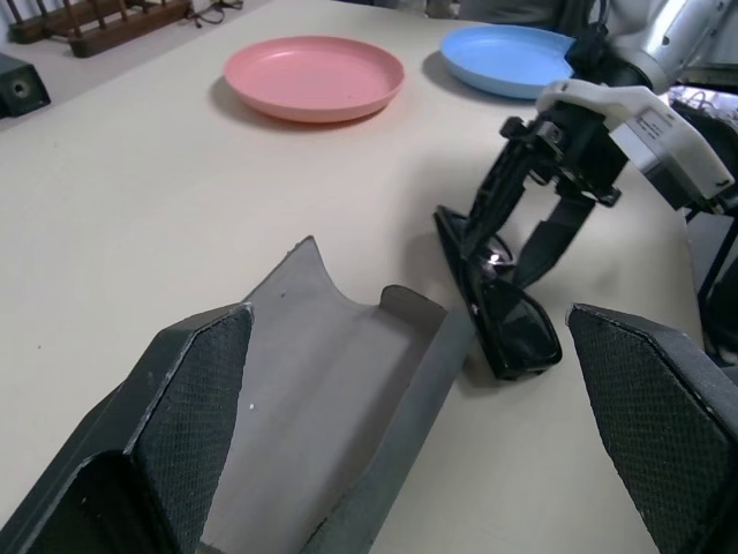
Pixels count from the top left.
A straight line from the case at pixel (x=333, y=404) to the point at (x=249, y=76) would be 406 mm long.
Between the case at pixel (x=333, y=404) and the point at (x=234, y=89), the greater distance from the camera belongs to the point at (x=234, y=89).
Between the point at (x=542, y=97) and the point at (x=249, y=76), the one lying at greater depth is the point at (x=249, y=76).
The camera sees the point at (x=525, y=367) at a depth of 233 mm.
